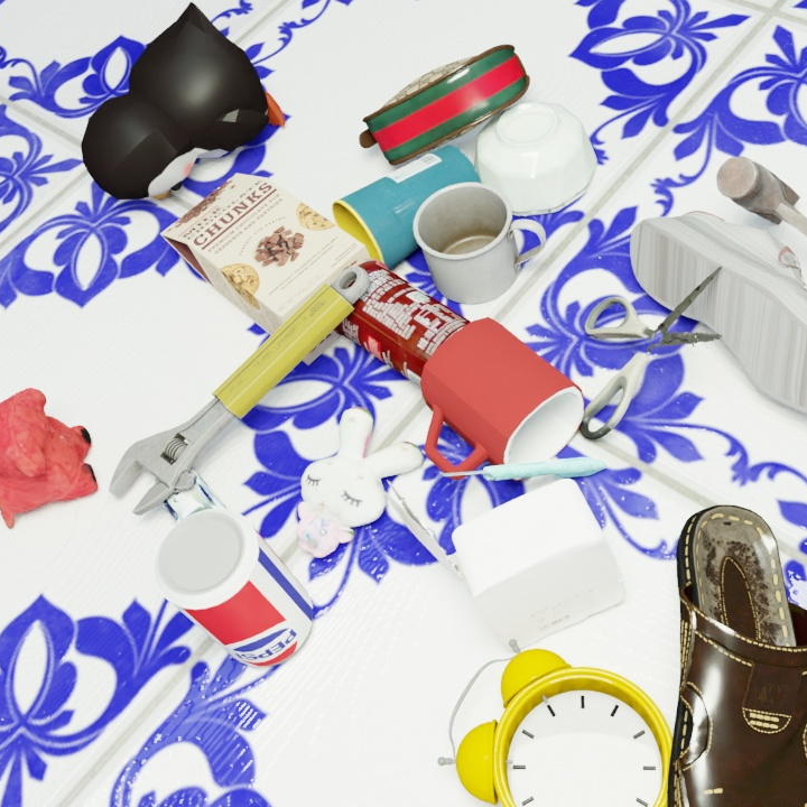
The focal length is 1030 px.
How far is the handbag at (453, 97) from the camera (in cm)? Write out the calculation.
Edges: (361, 146), (520, 58)
True size across the line of sight ≈ 17.1 cm
Size in pixels = √((520 - 361)² + (146 - 58)²) = 182 px
Distance = focal length × true size / size in pixels = 1030 × 17.1 / 182 = 96.8 cm
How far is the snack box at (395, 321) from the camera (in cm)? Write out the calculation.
Edges: (360, 265), (460, 330)
True size across the line of sight ≈ 9.8 cm
Size in pixels = √((460 - 360)² + (330 - 265)²) = 119 px
Distance = focal length × true size / size in pixels = 1030 × 9.8 / 119 = 84.8 cm
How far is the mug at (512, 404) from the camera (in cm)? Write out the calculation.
Edges: (422, 395), (581, 395)
True size across the line of sight ≈ 12.2 cm
Size in pixels = 581 - 422 = 159 px
Distance = focal length × true size / size in pixels = 1030 × 12.2 / 159 = 79.0 cm
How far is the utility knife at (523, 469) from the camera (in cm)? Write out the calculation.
Edges: (441, 474), (606, 467)
True size across the line of sight ≈ 12.0 cm
Size in pixels = √((606 - 441)² + (474 - 467)²) = 165 px
Distance = focal length × true size / size in pixels = 1030 × 12.0 / 165 = 74.9 cm
